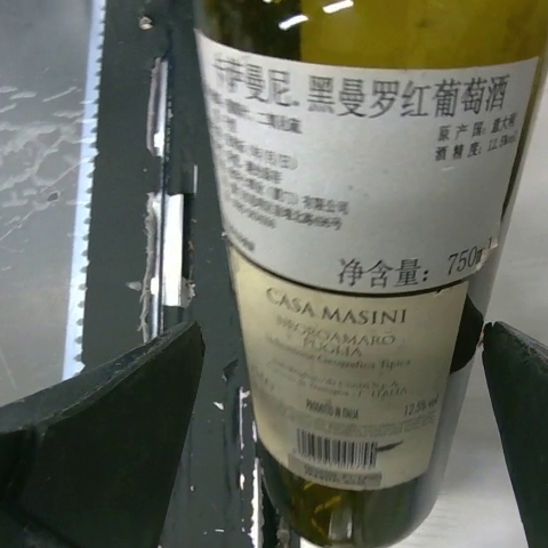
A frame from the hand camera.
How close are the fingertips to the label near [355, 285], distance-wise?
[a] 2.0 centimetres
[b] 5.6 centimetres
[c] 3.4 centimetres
[b] 5.6 centimetres
